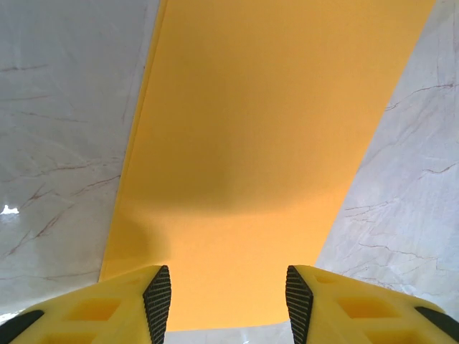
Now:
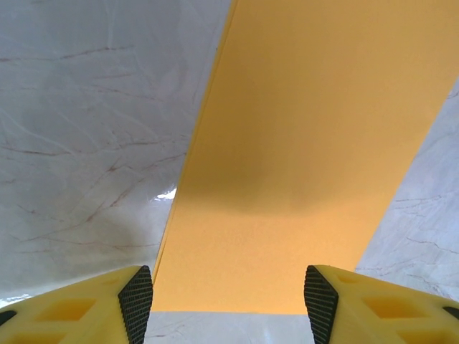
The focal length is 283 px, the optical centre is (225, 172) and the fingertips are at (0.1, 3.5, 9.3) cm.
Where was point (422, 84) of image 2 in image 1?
[362, 97]
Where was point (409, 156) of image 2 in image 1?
[354, 166]
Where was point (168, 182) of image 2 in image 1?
[102, 206]
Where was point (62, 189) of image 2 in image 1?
out of view
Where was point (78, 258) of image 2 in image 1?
[2, 294]
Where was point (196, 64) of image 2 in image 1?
[122, 83]
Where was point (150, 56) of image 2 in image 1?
[69, 76]
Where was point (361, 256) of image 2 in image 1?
[316, 263]
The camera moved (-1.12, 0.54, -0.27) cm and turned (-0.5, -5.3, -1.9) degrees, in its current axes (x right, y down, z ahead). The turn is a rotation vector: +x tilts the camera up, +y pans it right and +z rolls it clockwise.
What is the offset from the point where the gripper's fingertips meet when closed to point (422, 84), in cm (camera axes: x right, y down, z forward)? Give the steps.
In image 1: (362, 97)
Lens distortion: small
Without the rotation = (362, 97) rotated by (0.5, 5.3, 1.9) degrees = (399, 96)
Shift in x = 399 - 422 = -23 px
Pixels from centre = 399 - 225 = 174 px
Depth = (focal length * move right - pixels from centre * move ahead) / shift = (283 * (-1.12) - 174 * (-0.27)) / (-23) = (-316.96 - (-46.98)) / (-23) = -269.98 / (-23) = 11.7 cm
Right of the camera ≈ 8.3 cm
Down from the camera ≈ -3.7 cm
Offset = (right, down, depth) - fingertips = (8.3, -3.7, 11.7) - (0.1, 3.5, 9.3) = (8.2, -7.2, 2.4) cm
Would closing now pinch that exact spot? no
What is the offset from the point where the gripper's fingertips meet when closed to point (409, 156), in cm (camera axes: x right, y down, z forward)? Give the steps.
In image 1: (354, 166)
Lens distortion: small
Without the rotation = (354, 166) rotated by (0.5, 5.3, 1.9) degrees = (387, 168)
Shift in x = 387 - 409 = -22 px
Pixels from centre = 387 - 225 = 162 px
Depth = (focal length * move right - pixels from centre * move ahead) / shift = (283 * (-1.12) - 162 * (-0.27)) / (-22) = (-316.96 - (-43.74)) / (-22) = -273.22 / (-22) = 12.4 cm
Right of the camera = (x - centre x) * depth / focal length = (409 - 225) * 12.4 / 283 = 8.1 cm
Down from the camera = (y - centre y) * depth / focal length = (156 - 172) * 12.4 / 283 = -0.7 cm
Offset = (right, down, depth) - fingertips = (8.1, -0.7, 12.4) - (0.1, 3.5, 9.3) = (8.0, -4.2, 3.1) cm
Would closing now pinch that exact spot? no
